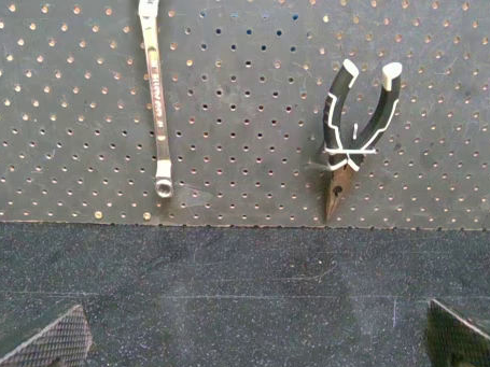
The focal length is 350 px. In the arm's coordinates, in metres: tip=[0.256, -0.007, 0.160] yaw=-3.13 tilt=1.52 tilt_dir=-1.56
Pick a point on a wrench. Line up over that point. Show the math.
Wrench: at (155, 97)
Going straight down, the gripper lands: below the picture
Offset right in the picture ≈ -0.096 m
Offset up in the picture ≈ 0.237 m
Picture right, in the arm's axes = (cos(yaw), sin(yaw)) = (cos(-3.13), sin(-3.13)) = (-1.000, -0.012)
Picture up, in the arm's axes = (-sin(yaw), cos(yaw)) = (0.012, -1.000)
Move = offset right × picture right + offset up × picture up = -0.096 × (-1.000, -0.012) + 0.237 × (0.012, -1.000) = (0.099, -0.236) m
Target = tip + move = (0.256, -0.007) + (0.099, -0.236) = (0.355, -0.243) m
Distance to move = √(0.099² + (-0.236)²) = 0.256 m
Lined up before moving (within 0.02 m)? 0.256 ≥ 0.02, so no
